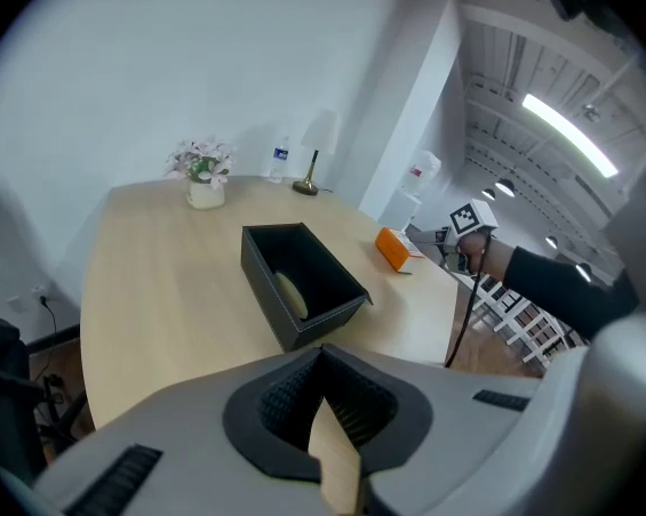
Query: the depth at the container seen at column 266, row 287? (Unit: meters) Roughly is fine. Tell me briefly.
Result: The container seen at column 266, row 287 is at a depth of 0.23 meters.
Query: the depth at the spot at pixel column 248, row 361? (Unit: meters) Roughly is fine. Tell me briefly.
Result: The spot at pixel column 248, row 361 is at a depth of 0.20 meters.
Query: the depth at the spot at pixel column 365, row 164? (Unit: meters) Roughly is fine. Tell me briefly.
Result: The spot at pixel column 365, row 164 is at a depth of 1.07 meters.
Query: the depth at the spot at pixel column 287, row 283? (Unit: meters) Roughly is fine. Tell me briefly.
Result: The spot at pixel column 287, row 283 is at a depth of 0.33 meters.
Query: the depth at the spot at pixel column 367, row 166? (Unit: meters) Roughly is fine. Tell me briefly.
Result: The spot at pixel column 367, row 166 is at a depth of 1.07 meters.
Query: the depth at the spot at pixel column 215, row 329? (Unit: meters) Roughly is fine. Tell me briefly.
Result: The spot at pixel column 215, row 329 is at a depth of 0.21 meters.
